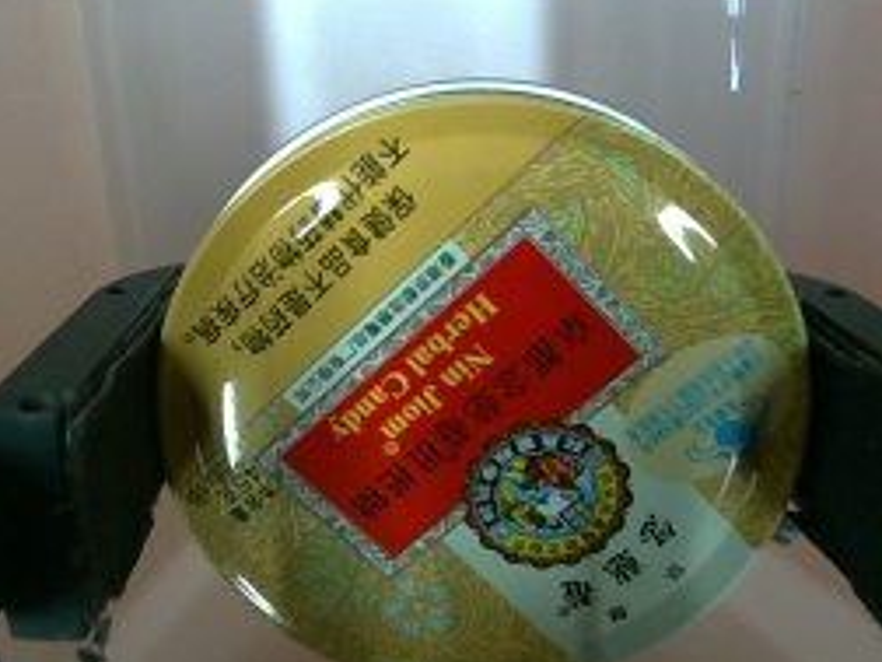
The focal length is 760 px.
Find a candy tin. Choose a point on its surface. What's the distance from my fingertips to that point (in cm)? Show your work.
Where the fingertips would meet: at (454, 305), depth ≈ 11.2 cm
Candy tin: at (484, 341), depth ≈ 7.1 cm
Forward = object depth − fingertip depth = 7.1 − 11.2 = -4.1 cm
Right of the fingertips ≈ 0.0 cm
Down from the fingertips ≈ 0.1 cm
Total distance = √(forward² + right² + down²) = √((-4.1)² + 0.0² + 0.1²) = 4.1 cm
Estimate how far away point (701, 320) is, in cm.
6.9
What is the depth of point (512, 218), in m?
0.068
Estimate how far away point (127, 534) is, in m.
0.069
